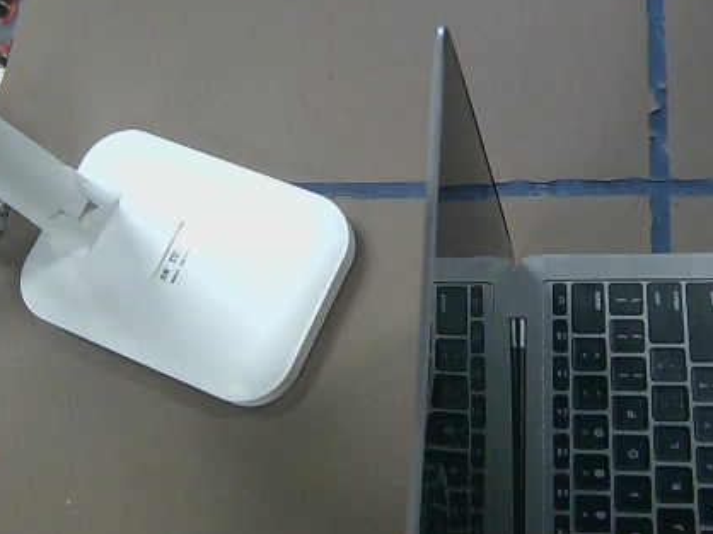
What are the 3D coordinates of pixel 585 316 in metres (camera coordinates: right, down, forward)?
(0.112, 0.024, 0.382)

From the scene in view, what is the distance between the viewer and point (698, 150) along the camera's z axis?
405 millimetres

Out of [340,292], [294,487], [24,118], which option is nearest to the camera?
[294,487]

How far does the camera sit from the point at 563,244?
40.5cm

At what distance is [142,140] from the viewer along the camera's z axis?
18.43 inches

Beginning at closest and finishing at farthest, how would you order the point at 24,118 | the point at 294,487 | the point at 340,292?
the point at 294,487
the point at 340,292
the point at 24,118

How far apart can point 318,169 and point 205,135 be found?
2.93 inches

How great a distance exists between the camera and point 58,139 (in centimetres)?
49.9

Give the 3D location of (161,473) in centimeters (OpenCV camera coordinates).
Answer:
(-10.1, 10.7, 41.8)

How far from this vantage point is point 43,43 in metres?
0.524

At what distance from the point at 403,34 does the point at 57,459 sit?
1.000ft

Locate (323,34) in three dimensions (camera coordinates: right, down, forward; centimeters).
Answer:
(-1.9, -13.8, 48.0)

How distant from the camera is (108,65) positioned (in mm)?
507

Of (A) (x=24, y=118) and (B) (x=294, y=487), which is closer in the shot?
(B) (x=294, y=487)

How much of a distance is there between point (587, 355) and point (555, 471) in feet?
0.190

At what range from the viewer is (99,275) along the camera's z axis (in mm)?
446

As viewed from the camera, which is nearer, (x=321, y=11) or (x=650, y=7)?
(x=650, y=7)

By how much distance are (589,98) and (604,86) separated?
1.1 cm

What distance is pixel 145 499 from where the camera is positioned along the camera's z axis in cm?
41.5

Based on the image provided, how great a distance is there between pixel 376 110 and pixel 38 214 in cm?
18.6

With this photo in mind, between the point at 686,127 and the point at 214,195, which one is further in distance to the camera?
the point at 214,195

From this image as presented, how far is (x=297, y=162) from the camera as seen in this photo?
1.495 ft
